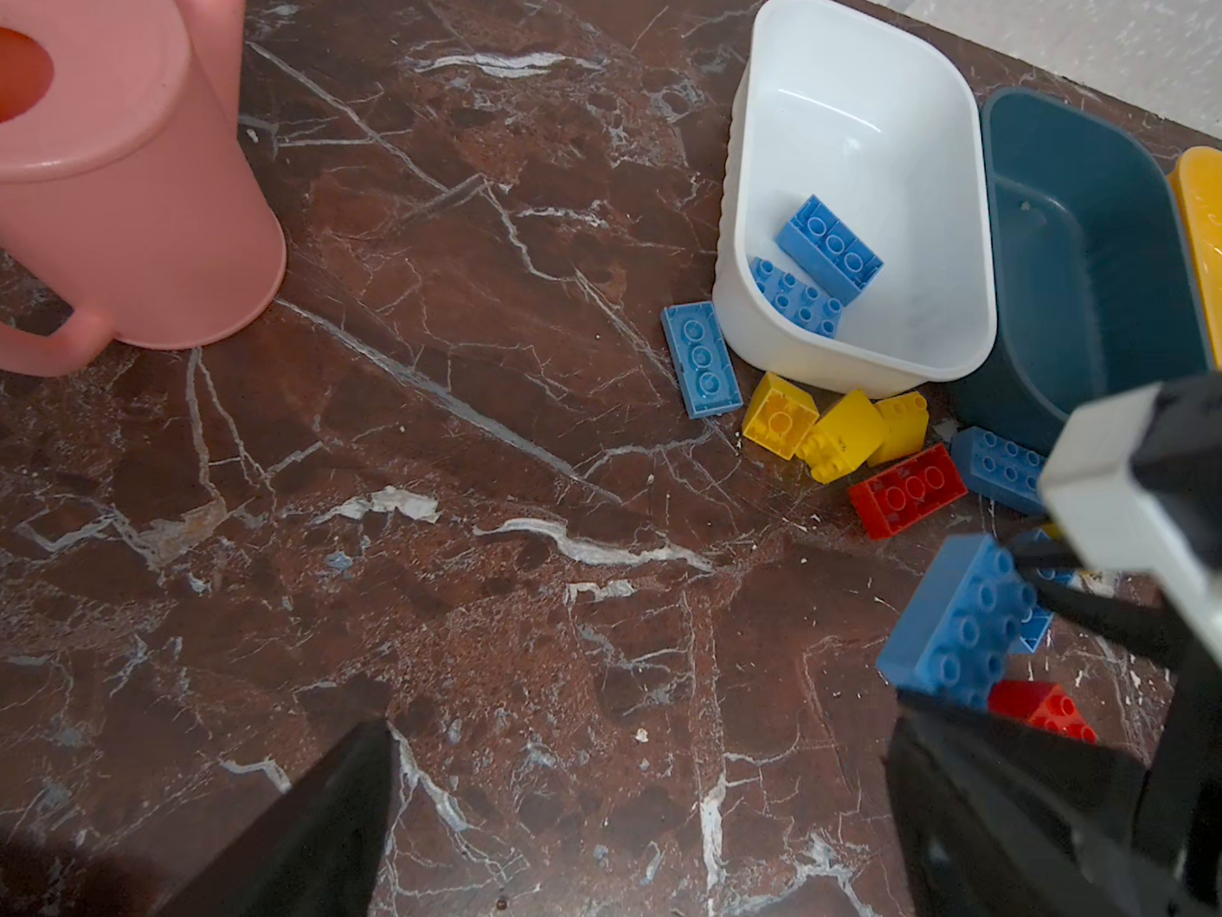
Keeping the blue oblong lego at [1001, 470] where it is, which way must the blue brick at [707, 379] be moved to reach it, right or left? Right
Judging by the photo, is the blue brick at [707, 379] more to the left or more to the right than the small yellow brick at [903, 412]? Left
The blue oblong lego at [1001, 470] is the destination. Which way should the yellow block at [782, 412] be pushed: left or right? Right
